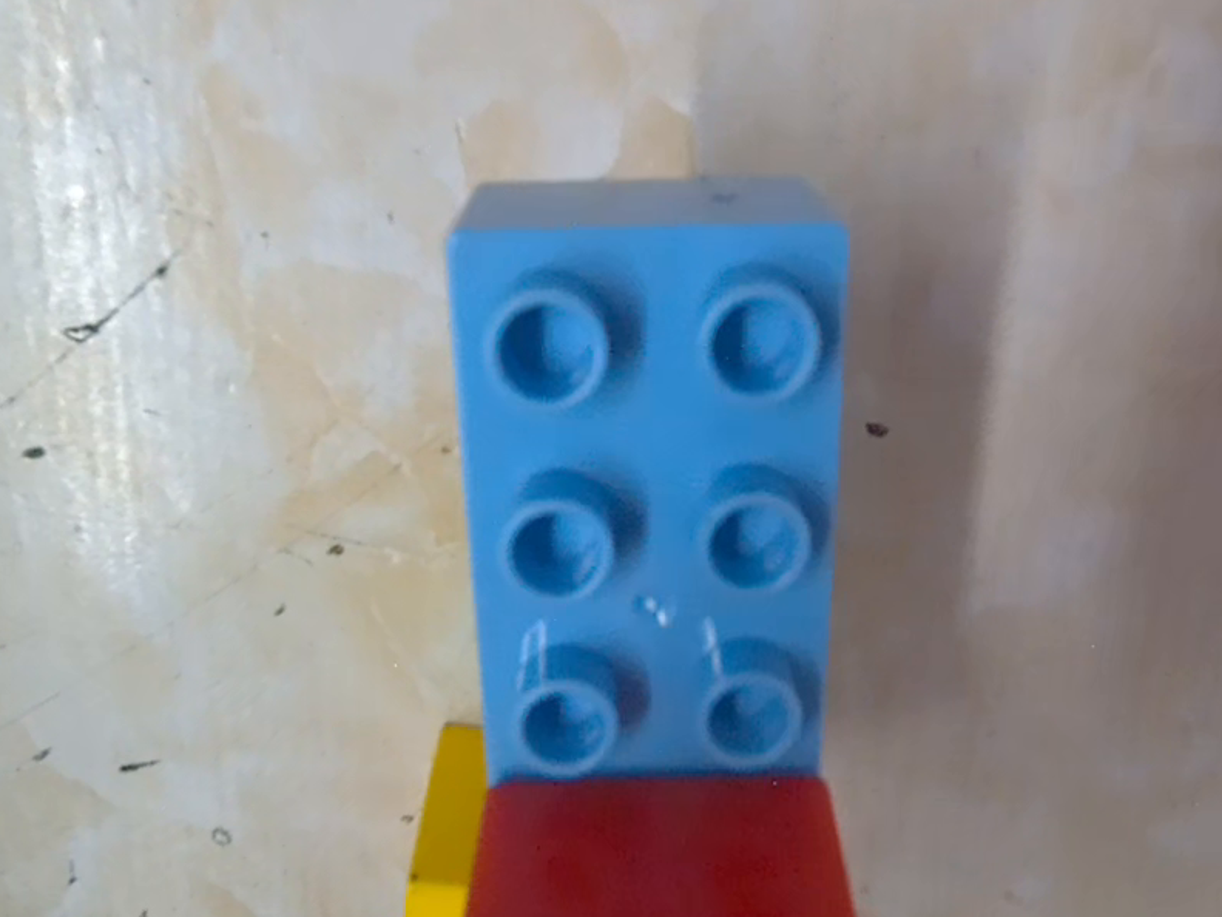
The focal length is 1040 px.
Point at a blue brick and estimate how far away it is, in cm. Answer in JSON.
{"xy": [645, 297], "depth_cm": 8.1}
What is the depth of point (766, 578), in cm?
8.6
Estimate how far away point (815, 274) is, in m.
0.081
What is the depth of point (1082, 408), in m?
0.151
